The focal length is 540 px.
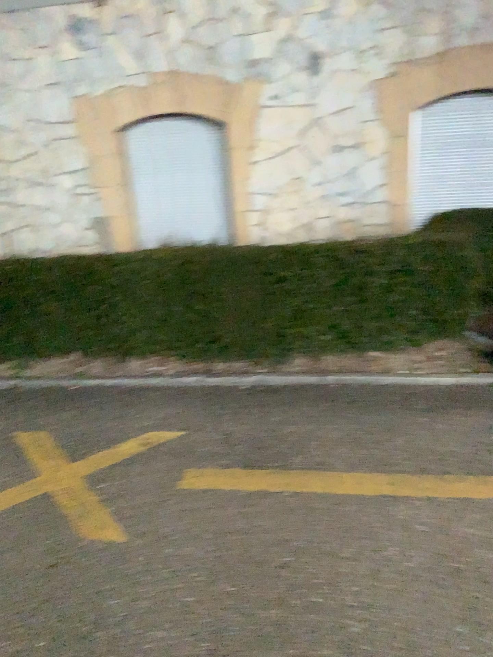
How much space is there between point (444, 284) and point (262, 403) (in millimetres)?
1221

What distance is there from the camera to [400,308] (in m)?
3.15

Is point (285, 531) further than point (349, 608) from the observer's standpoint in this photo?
Yes

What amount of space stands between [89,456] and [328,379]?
1441 mm

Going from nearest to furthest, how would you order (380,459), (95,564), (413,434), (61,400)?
(95,564)
(380,459)
(413,434)
(61,400)

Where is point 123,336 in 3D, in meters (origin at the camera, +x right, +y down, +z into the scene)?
(-0.79, 0.10, 3.50)

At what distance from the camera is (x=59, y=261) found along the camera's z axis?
3467 millimetres

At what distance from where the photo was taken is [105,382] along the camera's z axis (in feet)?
11.6

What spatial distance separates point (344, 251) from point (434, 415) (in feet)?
3.38

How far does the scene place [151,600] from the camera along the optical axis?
1860mm

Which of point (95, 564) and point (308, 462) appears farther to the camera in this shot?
point (308, 462)

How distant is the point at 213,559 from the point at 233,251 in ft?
5.92

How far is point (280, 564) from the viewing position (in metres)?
1.95

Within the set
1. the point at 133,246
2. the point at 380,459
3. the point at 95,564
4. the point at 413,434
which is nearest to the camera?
the point at 95,564

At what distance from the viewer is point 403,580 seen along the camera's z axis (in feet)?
6.03

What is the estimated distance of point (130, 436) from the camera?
288 centimetres

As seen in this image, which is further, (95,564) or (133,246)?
(133,246)

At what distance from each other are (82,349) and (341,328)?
67.7 inches

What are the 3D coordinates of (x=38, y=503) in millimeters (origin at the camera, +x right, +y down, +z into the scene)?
(-930, 818, 2447)

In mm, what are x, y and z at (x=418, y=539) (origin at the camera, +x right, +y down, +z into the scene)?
(638, 802, 2004)

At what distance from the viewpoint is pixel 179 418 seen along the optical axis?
302 centimetres

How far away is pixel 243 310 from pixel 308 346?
453 millimetres

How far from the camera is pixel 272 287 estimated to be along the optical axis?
10.7 ft
